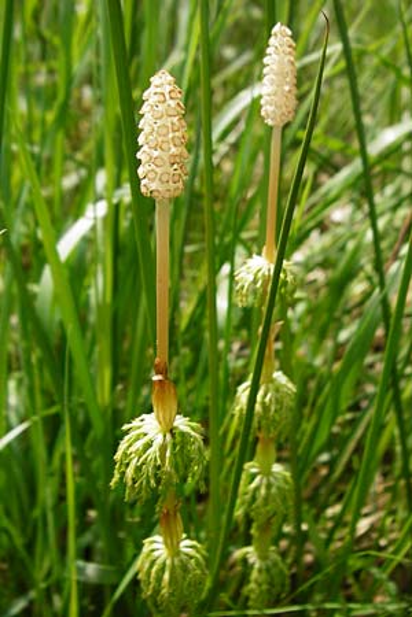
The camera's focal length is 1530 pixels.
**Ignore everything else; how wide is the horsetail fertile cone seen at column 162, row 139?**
Just about 0.9 cm.

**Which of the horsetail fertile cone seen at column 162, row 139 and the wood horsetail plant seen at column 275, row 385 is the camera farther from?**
I'd go with the wood horsetail plant.

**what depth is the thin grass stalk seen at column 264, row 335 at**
Close to 31.3 cm.

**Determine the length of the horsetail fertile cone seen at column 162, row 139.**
Around 2.4 cm long.

